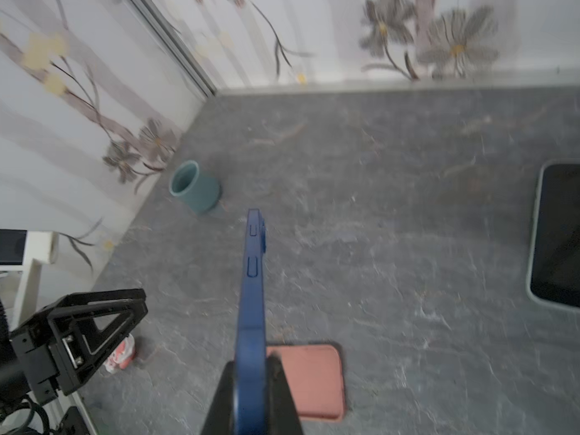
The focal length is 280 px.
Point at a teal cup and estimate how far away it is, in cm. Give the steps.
Location: (195, 188)
Opposite edges: (175, 171), (214, 204)
Span in the image = sqrt((214 - 175)^2 + (204 - 171)^2) = 51 px
True span ≈ 10.5 cm
Depth = focal length * true span / span in the image = 280 * 10.5 / 51 = 57.6 cm
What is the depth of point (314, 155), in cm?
49.9
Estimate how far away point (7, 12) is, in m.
0.509
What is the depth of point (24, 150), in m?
0.575
